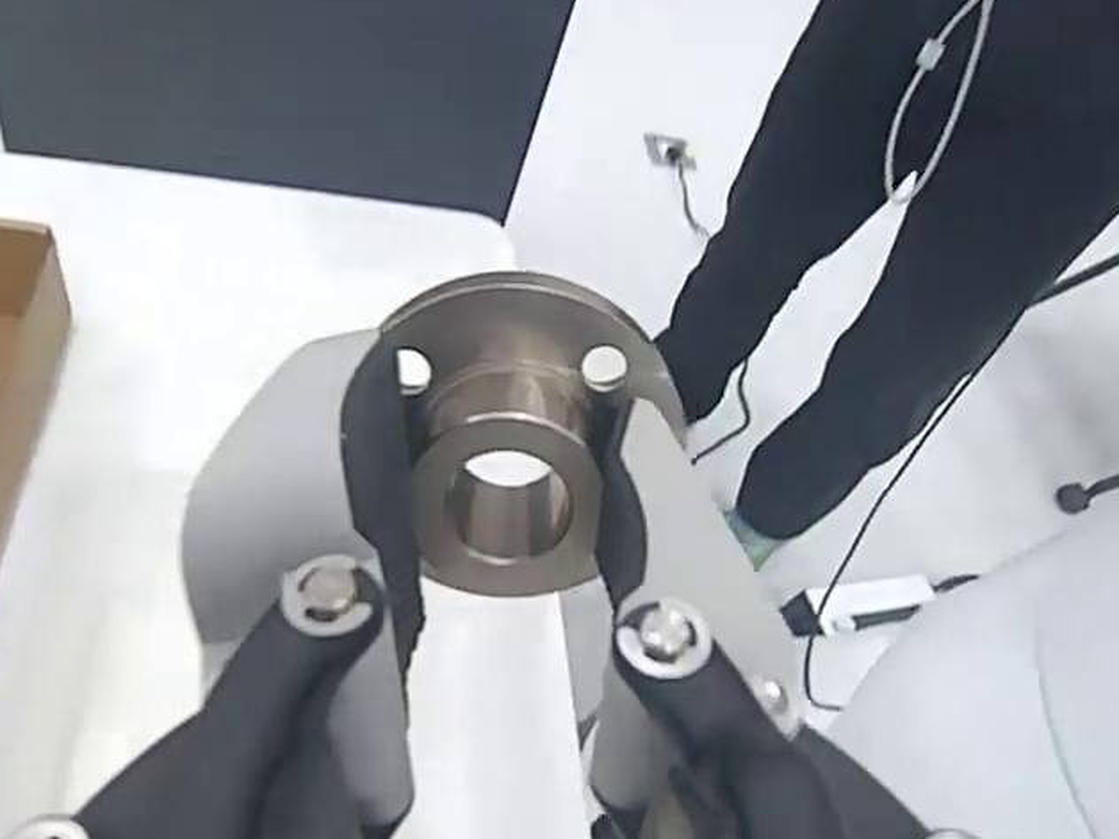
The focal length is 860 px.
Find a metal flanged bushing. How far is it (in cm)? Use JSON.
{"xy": [537, 366], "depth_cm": 13.4}
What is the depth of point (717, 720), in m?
0.083
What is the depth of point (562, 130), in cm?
205.4
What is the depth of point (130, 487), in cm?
43.8
